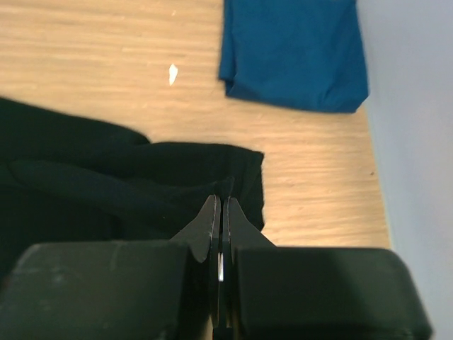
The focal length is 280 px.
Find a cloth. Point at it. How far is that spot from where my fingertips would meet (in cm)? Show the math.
Where the fingertips would meet: pixel (222, 203), depth: about 14.9 cm
Cloth: pixel (293, 52), depth: about 40.3 cm
Ahead = object depth - fingertip depth = 40.3 - 14.9 = 25.4 cm
Right of the fingertips: about 9.9 cm
Down from the fingertips: about -18.9 cm
Total distance = sqrt(ahead^2 + right^2 + down^2) = sqrt(25.4^2 + 9.9^2 + (-18.9)^2) = 33.2 cm
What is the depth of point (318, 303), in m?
0.030
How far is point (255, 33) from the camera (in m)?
0.398
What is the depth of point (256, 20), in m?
0.403
